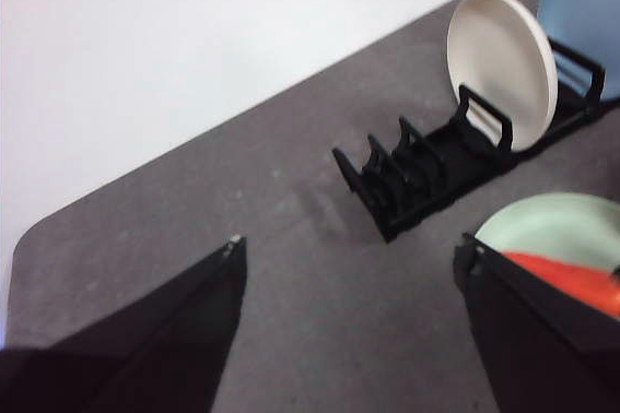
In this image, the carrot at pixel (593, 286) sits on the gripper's right.
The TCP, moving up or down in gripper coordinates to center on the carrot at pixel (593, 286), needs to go 20.0cm down.
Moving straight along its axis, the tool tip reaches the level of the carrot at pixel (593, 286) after 26.4cm.
